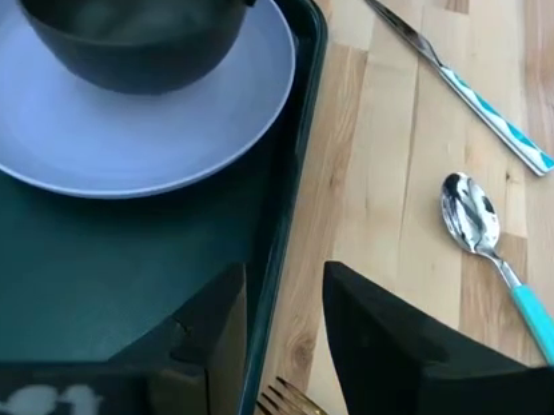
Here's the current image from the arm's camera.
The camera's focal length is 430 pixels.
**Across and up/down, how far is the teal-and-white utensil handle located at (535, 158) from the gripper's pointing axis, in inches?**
Right 8.1 inches, down 0.8 inches.

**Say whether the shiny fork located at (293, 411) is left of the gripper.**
No.

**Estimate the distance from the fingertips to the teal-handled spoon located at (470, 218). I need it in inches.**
Roughly 9.0 inches.

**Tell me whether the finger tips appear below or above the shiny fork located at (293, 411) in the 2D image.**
Above.

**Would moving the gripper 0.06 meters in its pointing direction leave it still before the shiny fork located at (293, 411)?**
Yes.

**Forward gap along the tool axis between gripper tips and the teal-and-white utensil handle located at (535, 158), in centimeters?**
Roughly 22.1 centimeters.

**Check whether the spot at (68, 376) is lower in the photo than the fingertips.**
Yes.

